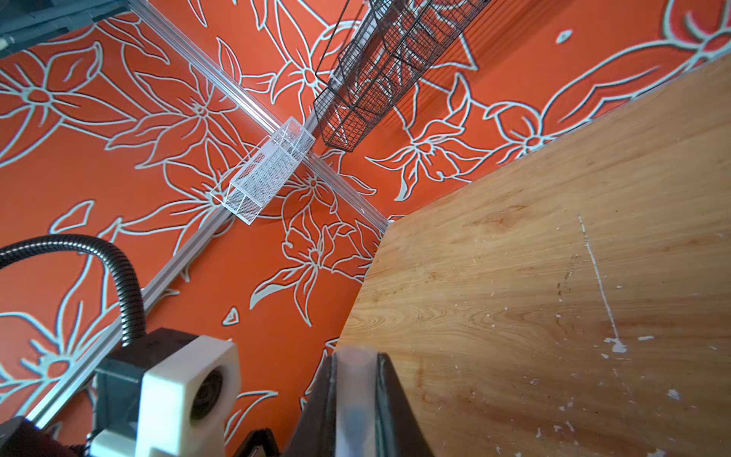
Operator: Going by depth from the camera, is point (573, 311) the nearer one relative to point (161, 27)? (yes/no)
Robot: Yes.
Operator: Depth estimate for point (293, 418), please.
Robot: 62 centimetres.
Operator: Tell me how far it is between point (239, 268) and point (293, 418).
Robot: 36 centimetres.
